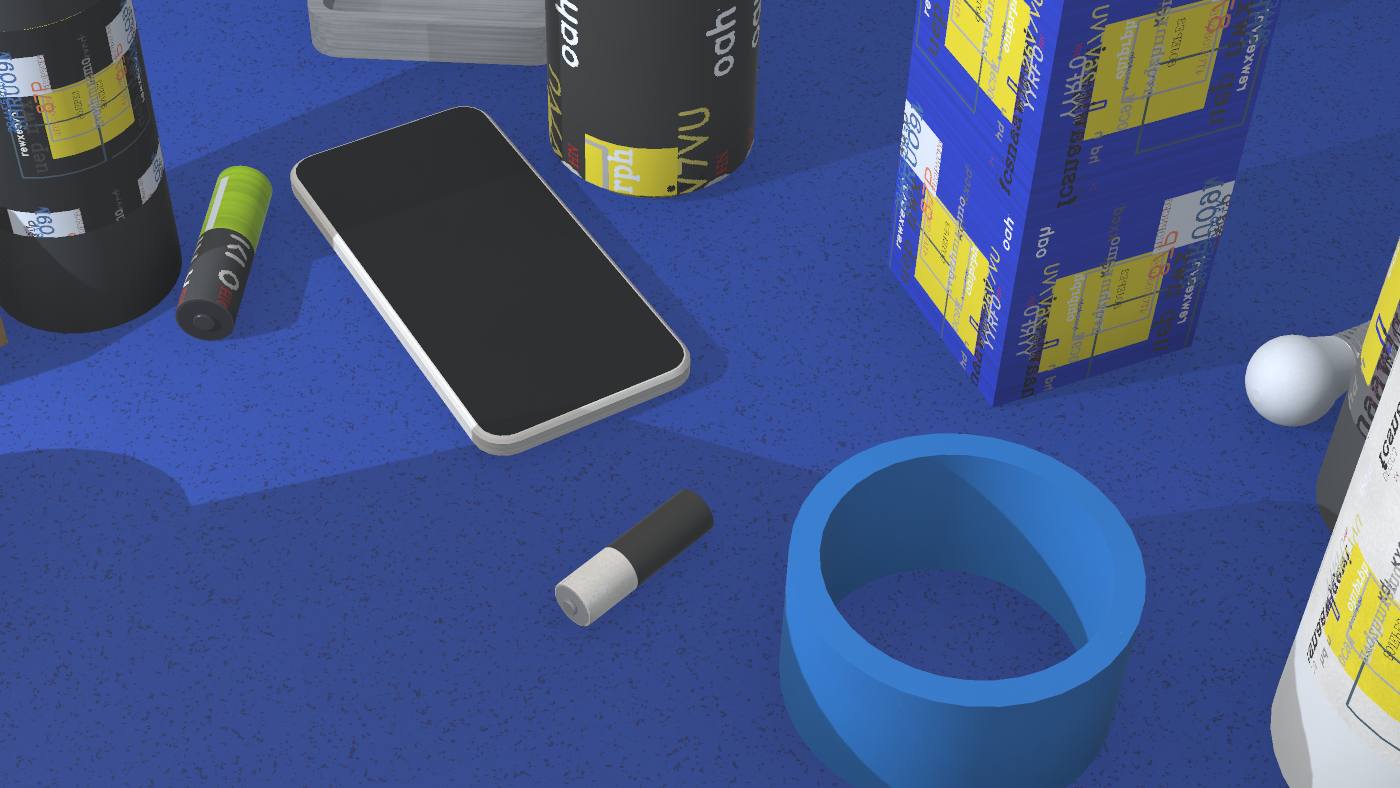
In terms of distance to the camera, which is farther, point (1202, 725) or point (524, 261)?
point (524, 261)

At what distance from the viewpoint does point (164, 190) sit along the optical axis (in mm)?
667

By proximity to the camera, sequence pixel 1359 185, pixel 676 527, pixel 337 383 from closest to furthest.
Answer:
pixel 676 527 → pixel 337 383 → pixel 1359 185

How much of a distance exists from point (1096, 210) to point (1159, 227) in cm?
2.8

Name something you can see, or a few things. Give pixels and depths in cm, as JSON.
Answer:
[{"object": "phone", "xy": [489, 280], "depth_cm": 68.0}]

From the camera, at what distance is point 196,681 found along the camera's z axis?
57.6cm

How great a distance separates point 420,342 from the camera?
659 mm

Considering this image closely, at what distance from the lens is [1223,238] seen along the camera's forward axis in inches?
28.19

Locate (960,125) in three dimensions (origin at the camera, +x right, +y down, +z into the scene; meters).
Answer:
(0.076, -0.079, 0.623)

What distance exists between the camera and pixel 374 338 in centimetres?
67.2

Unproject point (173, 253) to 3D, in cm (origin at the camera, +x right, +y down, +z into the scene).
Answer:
(-16.8, -4.5, 68.2)

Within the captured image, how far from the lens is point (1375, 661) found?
50.7 cm

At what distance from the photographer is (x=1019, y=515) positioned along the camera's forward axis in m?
0.586

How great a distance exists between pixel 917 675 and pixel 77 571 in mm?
243

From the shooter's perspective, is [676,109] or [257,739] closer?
[257,739]

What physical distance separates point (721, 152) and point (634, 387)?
105 millimetres

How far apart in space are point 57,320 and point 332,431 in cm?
9.9

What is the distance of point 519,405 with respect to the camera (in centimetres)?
64.1
